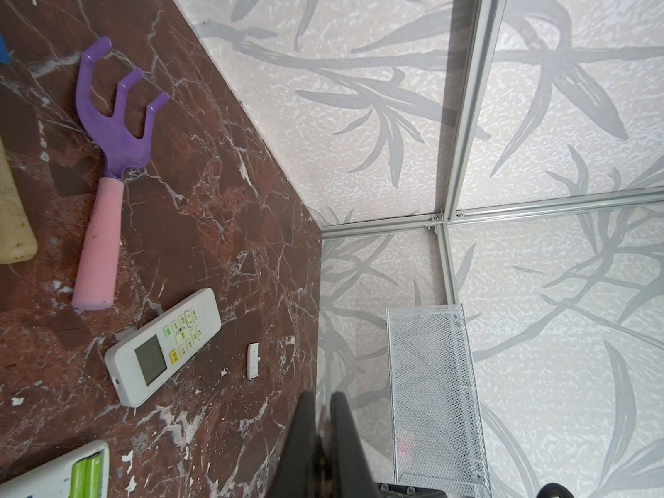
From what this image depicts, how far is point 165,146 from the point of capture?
31.2cm

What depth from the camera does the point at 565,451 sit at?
1.982 ft

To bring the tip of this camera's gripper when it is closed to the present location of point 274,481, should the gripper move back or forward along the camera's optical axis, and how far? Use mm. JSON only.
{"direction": "back", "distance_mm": 34}

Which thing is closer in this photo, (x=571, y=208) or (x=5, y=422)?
(x=5, y=422)

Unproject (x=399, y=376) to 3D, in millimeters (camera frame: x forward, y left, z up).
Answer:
(691, -166, -294)

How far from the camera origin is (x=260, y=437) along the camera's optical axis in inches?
17.95

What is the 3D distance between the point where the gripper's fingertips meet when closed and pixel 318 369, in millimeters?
750

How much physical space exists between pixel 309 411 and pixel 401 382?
27.11 inches

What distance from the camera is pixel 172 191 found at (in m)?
0.319

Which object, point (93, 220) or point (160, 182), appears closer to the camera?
point (93, 220)

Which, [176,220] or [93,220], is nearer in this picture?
[93,220]

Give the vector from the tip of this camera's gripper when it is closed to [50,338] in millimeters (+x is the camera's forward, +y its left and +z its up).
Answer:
(104, 202, -10)

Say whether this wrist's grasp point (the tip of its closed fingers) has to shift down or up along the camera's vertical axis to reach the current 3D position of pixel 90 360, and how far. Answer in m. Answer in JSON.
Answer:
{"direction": "down", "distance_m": 0.034}

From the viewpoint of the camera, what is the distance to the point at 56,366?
200 mm

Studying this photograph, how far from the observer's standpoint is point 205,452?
1.099 ft

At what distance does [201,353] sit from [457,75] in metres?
0.559

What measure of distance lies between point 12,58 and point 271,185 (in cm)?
38.9

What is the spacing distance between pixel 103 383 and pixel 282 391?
360 mm

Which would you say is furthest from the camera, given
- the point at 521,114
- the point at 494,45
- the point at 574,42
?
the point at 521,114

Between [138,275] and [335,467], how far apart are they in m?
0.281

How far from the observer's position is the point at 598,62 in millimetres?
452

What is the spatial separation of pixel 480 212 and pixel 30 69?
35.10 inches

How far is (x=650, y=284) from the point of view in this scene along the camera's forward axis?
2.205 feet

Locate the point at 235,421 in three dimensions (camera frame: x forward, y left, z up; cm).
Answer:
(39.4, 13.8, -23.0)

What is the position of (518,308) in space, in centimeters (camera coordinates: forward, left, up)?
(72.4, -47.7, -14.1)

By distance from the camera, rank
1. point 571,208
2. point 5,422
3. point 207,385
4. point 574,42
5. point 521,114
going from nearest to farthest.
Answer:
point 5,422 < point 207,385 < point 574,42 < point 521,114 < point 571,208

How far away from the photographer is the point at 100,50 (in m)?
0.235
